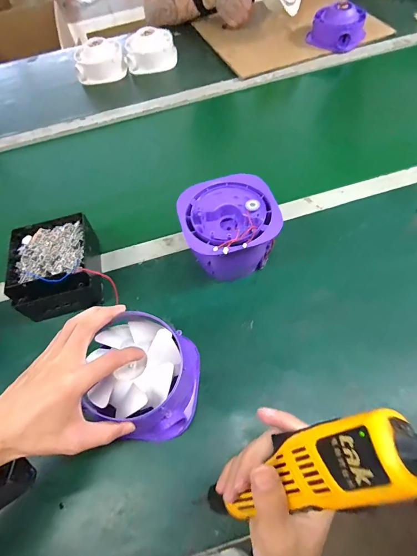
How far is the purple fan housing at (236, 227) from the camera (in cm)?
48.6
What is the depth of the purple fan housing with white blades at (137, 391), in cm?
37.9
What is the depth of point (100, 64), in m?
0.81
